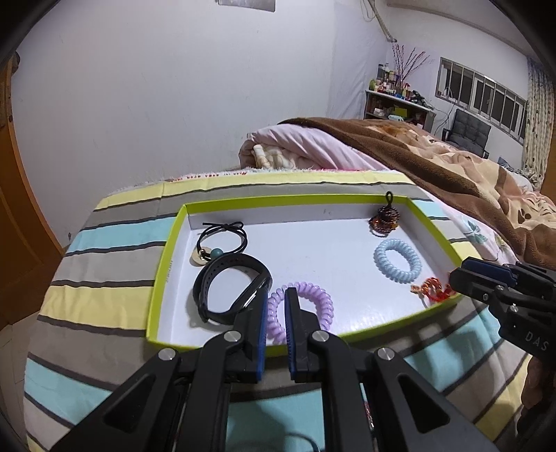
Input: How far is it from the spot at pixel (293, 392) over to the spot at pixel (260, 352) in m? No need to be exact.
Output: The Euclidean distance from the spot at pixel (293, 392) to the spot at pixel (260, 352) measures 0.07 metres.
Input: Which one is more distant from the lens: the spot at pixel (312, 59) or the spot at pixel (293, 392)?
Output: Measured from the camera, the farther of the spot at pixel (312, 59) and the spot at pixel (293, 392) is the spot at pixel (312, 59).
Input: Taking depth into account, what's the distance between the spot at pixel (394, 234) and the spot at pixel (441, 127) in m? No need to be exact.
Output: The Euclidean distance from the spot at pixel (394, 234) to the spot at pixel (441, 127) measures 2.45 metres.
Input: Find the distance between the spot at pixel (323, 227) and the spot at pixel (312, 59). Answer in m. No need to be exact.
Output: A straight line from the spot at pixel (323, 227) to the spot at pixel (312, 59) would be 1.61 metres long.
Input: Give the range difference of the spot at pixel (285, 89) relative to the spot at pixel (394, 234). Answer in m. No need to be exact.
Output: From the viewpoint, the spot at pixel (285, 89) is farther than the spot at pixel (394, 234) by approximately 0.96 metres.
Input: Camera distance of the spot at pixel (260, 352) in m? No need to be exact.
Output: The distance from the camera to the spot at pixel (260, 352) is 0.07 metres.
